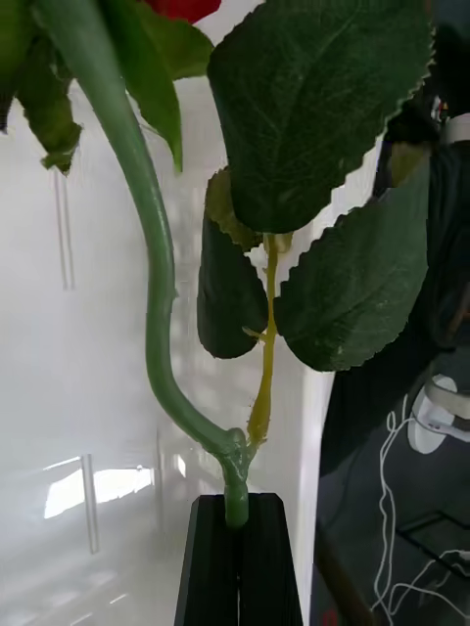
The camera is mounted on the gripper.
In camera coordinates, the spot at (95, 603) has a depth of 255 millimetres.
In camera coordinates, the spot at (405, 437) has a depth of 2094 millimetres.
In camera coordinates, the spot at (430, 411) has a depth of 2100 millimetres.
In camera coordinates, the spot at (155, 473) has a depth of 269 millimetres.
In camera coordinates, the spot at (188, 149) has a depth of 238 millimetres.
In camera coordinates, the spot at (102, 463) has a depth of 246 millimetres.
